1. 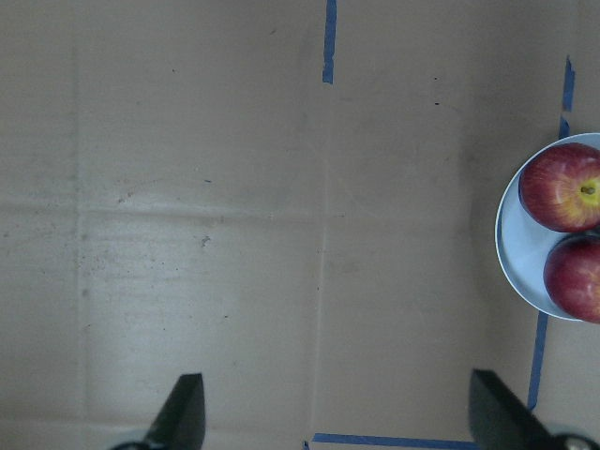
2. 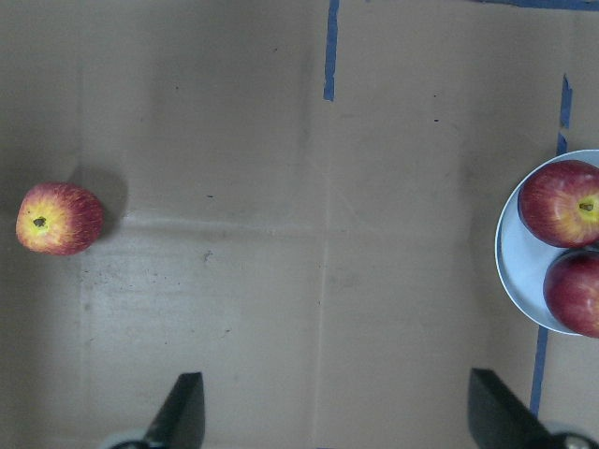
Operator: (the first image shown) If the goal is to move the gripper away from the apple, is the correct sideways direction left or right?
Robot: left
